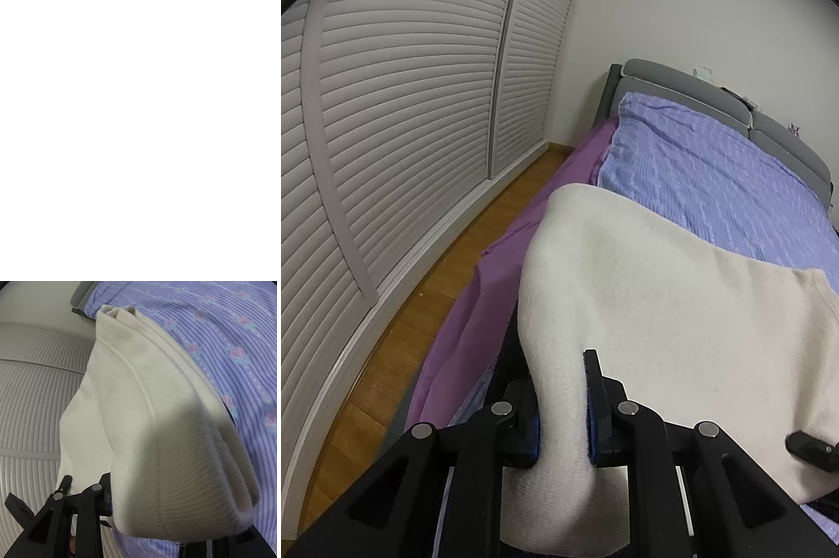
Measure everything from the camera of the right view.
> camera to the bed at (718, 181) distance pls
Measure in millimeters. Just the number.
657
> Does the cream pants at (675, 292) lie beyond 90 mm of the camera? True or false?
True.
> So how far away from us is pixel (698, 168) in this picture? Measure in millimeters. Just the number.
689
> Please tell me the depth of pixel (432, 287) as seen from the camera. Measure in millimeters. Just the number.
913
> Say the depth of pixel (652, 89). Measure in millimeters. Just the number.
1165
